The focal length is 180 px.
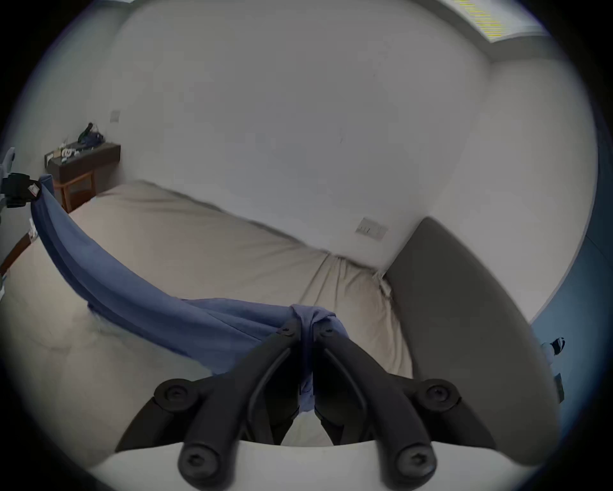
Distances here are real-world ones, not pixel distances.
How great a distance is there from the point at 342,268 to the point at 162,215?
1.049 m

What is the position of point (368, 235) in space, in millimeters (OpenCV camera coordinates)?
(373, -65, 1046)

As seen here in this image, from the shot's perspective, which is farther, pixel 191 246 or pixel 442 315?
pixel 191 246

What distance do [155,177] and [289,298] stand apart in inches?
47.92

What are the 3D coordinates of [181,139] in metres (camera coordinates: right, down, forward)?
(-0.751, -0.638, 0.796)

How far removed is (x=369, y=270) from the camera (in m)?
1.134

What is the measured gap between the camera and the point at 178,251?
650 mm

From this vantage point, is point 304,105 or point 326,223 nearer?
point 304,105

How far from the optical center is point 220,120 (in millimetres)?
747

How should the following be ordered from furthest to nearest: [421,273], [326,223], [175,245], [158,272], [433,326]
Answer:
[326,223] → [421,273] → [175,245] → [433,326] → [158,272]

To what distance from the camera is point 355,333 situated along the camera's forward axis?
671 millimetres

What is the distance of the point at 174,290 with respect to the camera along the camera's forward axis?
1.671ft

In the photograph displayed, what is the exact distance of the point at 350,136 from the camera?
771mm

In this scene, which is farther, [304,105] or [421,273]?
[421,273]

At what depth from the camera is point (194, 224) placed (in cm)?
82.3

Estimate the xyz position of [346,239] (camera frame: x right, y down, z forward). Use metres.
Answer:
(0.240, -0.041, 1.074)

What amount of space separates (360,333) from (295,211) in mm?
708

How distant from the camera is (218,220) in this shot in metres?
0.933

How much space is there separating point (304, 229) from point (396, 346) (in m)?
0.792

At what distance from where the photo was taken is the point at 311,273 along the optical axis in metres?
0.892

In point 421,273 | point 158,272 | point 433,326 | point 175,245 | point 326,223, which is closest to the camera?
point 158,272

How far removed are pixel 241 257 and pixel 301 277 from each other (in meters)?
0.290

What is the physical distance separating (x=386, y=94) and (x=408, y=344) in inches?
47.44
